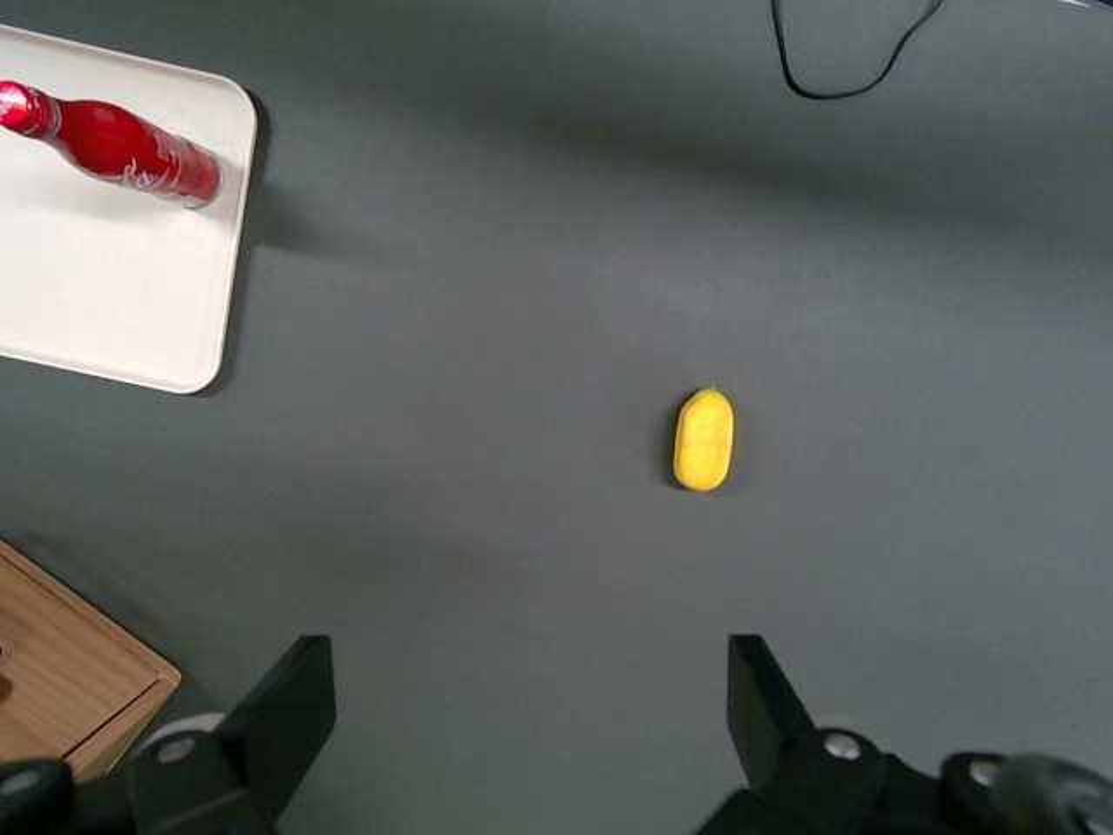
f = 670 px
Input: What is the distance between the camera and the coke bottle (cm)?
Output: 44.6 cm
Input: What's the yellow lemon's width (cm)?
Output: 5.0 cm
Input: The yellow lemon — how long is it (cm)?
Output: 8.7 cm
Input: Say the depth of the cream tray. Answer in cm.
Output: 57.5 cm
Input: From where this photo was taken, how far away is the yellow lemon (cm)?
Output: 55.6 cm
